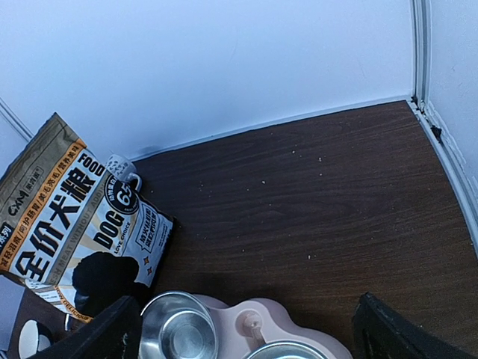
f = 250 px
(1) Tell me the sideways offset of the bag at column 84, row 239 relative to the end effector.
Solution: The lateral offset of the bag at column 84, row 239 from the gripper fingertips is 8.7 inches to the left.
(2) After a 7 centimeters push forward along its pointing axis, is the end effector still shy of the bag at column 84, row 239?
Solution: Yes.
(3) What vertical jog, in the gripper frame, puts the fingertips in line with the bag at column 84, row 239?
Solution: The up/down offset of the bag at column 84, row 239 from the tool axis, in the tool frame, is 4.3 inches down.
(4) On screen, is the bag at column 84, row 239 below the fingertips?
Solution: No.
